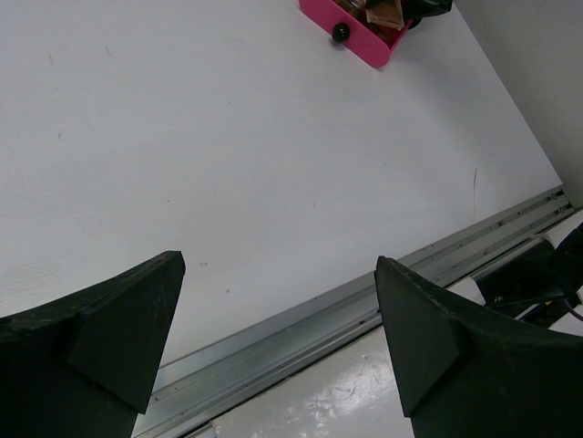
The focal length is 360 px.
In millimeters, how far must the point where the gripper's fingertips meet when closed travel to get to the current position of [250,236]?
281

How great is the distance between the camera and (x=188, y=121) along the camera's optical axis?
44.7cm

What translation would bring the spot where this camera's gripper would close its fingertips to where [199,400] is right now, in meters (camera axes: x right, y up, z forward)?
(-0.087, -0.161, 0.206)

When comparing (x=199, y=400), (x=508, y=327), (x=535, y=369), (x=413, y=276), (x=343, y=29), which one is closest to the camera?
(x=535, y=369)

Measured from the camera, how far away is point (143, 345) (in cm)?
11.1

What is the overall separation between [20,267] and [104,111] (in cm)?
19.3

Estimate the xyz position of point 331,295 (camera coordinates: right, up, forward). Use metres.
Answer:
(0.049, -0.090, 0.442)

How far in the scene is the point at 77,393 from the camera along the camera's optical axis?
7.6cm

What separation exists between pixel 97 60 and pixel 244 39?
0.675 feet

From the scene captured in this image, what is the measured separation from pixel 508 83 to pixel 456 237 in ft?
1.431

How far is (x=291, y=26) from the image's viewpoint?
56.9 cm

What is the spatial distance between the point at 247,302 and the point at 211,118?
238 millimetres

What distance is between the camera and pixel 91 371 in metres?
0.081

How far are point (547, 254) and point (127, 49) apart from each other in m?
0.652

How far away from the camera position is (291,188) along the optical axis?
469 mm

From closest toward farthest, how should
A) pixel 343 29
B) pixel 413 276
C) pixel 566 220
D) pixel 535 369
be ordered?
pixel 535 369 → pixel 413 276 → pixel 343 29 → pixel 566 220

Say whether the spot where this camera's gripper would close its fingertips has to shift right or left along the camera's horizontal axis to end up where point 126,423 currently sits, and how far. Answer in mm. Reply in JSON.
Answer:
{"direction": "left", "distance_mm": 41}

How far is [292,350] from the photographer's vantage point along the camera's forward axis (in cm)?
40.6

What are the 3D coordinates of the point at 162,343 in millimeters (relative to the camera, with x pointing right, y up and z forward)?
(-47, -44, 129)

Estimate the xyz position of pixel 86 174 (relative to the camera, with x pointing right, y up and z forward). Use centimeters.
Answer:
(-22.0, 5.1, 38.3)

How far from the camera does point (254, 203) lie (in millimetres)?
443

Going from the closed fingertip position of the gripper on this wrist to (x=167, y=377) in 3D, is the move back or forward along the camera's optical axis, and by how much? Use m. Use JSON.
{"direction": "forward", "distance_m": 0.200}

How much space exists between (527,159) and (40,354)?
0.810 m

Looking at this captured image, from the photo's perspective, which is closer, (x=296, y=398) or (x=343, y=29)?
(x=296, y=398)

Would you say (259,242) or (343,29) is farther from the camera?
(343,29)

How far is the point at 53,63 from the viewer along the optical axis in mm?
411

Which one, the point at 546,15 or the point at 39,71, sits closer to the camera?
the point at 39,71
